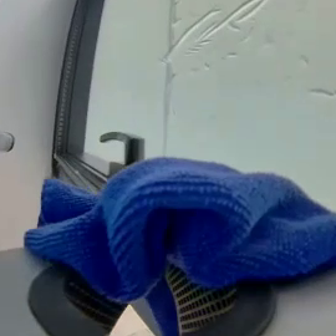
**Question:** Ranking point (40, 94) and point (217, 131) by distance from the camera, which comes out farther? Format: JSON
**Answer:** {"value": "point (40, 94)"}

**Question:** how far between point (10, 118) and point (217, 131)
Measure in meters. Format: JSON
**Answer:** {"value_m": 0.639}

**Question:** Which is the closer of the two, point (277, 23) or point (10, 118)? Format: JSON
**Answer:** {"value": "point (277, 23)"}

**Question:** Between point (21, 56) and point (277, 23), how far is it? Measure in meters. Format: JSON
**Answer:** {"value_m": 0.711}

